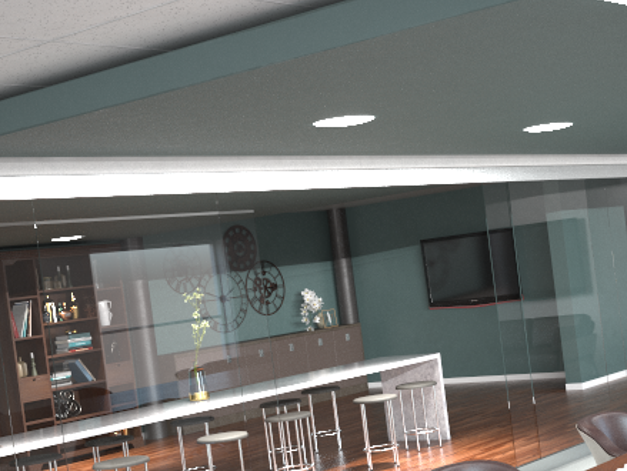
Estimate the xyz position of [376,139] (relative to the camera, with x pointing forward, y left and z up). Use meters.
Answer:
(6.01, -0.30, 0.45)

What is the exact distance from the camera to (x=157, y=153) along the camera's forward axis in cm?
559

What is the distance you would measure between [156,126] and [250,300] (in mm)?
1689

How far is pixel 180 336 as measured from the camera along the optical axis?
5.85m

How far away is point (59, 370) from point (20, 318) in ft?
0.90

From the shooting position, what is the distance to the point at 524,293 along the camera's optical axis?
8.02 meters

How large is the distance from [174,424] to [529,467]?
290cm

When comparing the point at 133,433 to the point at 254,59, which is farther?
the point at 133,433

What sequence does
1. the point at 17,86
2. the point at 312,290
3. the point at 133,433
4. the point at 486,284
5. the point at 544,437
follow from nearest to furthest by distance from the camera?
the point at 17,86 → the point at 133,433 → the point at 544,437 → the point at 486,284 → the point at 312,290

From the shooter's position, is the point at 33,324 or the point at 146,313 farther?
the point at 146,313

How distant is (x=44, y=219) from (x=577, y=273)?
430 cm

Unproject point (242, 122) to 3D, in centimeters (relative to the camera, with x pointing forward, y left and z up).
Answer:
(485, 26, 42)

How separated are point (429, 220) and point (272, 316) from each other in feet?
6.99

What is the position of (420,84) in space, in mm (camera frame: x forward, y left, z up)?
(4380, -370, 518)

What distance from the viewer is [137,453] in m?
5.59

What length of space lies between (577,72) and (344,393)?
10.7 metres

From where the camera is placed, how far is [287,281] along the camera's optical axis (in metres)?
14.9

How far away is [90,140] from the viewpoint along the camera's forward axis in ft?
16.1

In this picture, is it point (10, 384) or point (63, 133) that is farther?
point (10, 384)

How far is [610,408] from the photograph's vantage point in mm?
8681

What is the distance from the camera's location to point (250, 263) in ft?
20.5

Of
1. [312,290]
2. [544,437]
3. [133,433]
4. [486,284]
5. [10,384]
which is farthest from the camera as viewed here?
[312,290]

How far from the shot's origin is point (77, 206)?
5516mm
